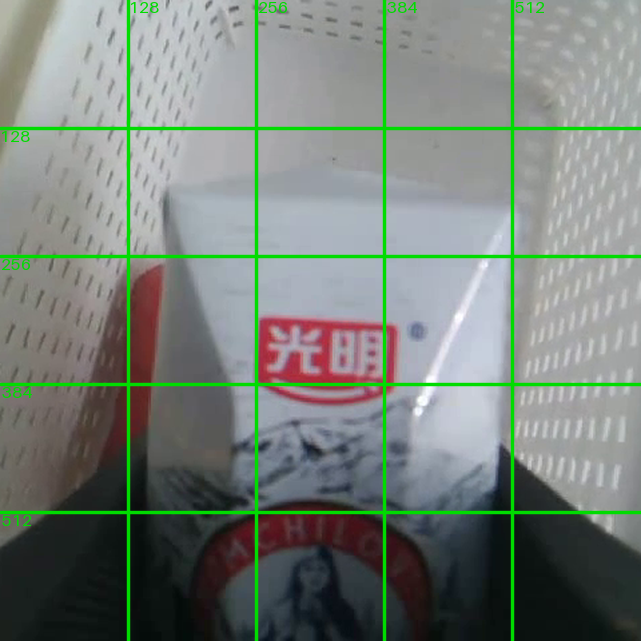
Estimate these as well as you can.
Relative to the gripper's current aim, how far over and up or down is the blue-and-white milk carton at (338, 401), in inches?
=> right: 0.1 in / up: 1.4 in
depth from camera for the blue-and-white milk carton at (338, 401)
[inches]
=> around 3.1 in
